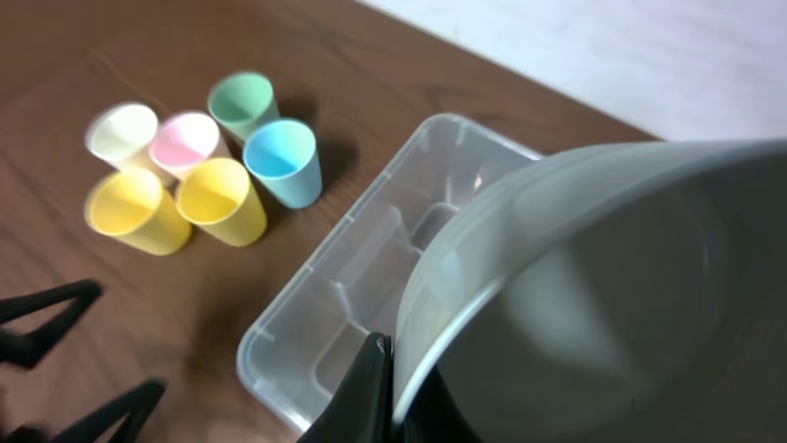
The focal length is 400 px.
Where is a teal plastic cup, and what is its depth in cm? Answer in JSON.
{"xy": [241, 102], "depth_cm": 48.5}
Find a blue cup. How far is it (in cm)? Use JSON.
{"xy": [279, 151], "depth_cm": 45.3}
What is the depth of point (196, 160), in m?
0.441
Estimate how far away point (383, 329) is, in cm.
40.6
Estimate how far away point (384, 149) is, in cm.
51.0
